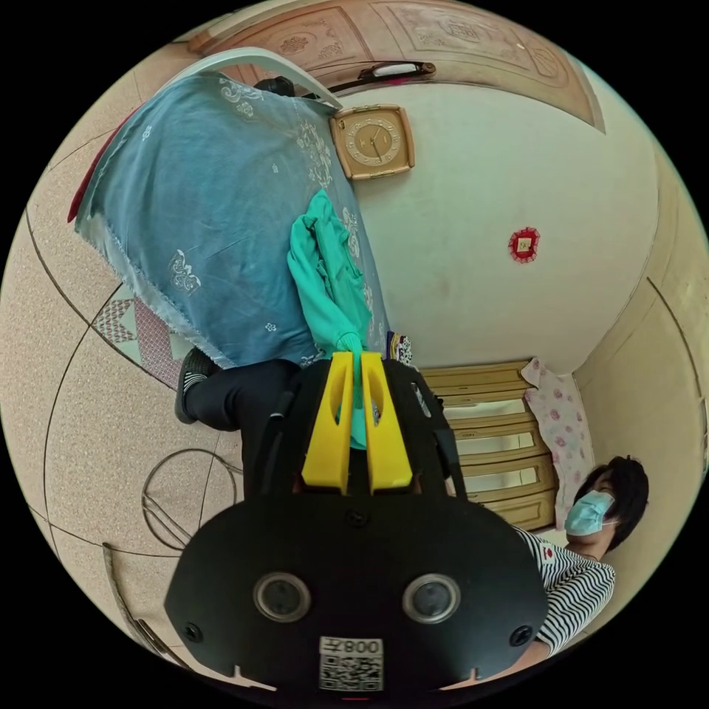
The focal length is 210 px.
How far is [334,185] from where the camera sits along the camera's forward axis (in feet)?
2.153

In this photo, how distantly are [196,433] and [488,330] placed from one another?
7.592 feet

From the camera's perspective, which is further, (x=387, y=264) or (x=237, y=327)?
(x=387, y=264)

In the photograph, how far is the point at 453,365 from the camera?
2357mm

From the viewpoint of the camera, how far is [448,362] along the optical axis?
2.315 meters

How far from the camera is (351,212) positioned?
873mm

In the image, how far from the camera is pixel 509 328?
1.702m

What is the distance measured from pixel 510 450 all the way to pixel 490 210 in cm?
211.6

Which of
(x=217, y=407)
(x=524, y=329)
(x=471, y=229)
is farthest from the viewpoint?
(x=524, y=329)

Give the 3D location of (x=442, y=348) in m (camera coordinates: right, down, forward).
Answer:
(0.911, -0.134, 2.110)

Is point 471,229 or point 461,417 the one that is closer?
point 471,229

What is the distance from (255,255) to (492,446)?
2.400m

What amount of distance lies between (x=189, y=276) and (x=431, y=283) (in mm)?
1528

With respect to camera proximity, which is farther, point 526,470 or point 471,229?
point 526,470

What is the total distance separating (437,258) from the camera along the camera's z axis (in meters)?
1.278

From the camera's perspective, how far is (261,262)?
1.033 ft

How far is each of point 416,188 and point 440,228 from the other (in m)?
0.303

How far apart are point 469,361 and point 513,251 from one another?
1.403 m

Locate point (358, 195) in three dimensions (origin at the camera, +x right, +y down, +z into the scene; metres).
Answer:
(0.009, -0.965, 0.984)

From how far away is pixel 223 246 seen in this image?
26.1cm

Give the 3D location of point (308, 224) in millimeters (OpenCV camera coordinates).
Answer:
(-118, -330, 430)

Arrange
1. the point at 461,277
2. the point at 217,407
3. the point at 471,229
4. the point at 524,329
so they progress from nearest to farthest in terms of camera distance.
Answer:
the point at 217,407
the point at 471,229
the point at 461,277
the point at 524,329

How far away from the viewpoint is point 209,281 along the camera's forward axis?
0.311m
